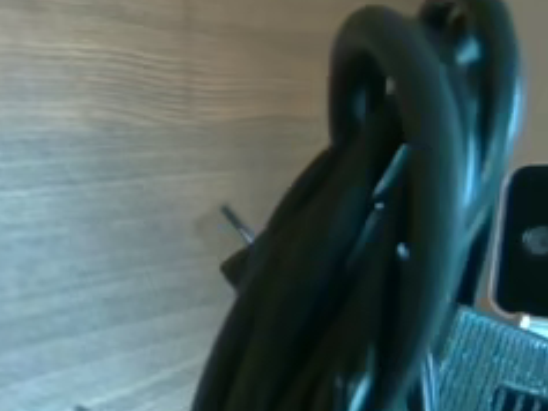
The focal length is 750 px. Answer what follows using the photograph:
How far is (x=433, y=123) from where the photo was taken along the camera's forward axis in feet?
0.277

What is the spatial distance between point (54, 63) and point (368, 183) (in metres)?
0.249

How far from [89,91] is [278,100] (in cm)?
14.7

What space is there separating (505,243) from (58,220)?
0.184 meters

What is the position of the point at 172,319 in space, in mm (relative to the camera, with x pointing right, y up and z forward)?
(-50, -56, 364)

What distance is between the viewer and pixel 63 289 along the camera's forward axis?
0.309 metres

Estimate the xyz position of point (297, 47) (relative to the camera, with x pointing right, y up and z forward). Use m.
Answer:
(0.013, 0.097, 0.460)

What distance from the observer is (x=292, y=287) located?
8.2 centimetres

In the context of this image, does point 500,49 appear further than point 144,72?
No

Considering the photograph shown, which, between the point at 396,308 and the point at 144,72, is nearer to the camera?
the point at 396,308

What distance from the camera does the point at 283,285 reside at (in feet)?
0.271

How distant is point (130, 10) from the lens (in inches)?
13.49

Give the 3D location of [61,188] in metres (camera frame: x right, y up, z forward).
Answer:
(-0.089, 0.007, 0.308)

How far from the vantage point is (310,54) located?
47.2 centimetres

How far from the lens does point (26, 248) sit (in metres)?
0.293

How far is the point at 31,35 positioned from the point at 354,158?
242 mm

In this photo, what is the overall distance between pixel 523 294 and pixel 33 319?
0.190 metres

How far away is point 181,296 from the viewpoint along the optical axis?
370mm

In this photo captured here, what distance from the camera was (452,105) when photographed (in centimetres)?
8.6

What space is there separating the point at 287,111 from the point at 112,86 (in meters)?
0.142
